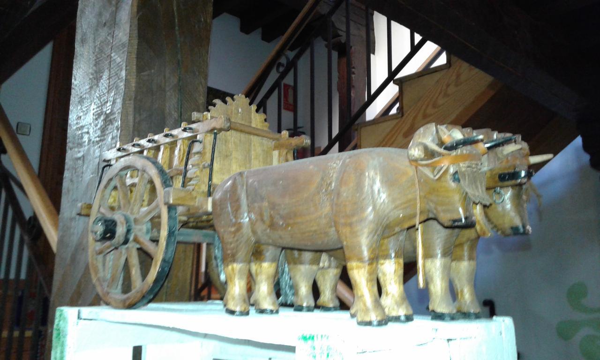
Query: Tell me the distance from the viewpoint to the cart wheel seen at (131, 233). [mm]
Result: 1243
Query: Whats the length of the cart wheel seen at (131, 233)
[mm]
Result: 238
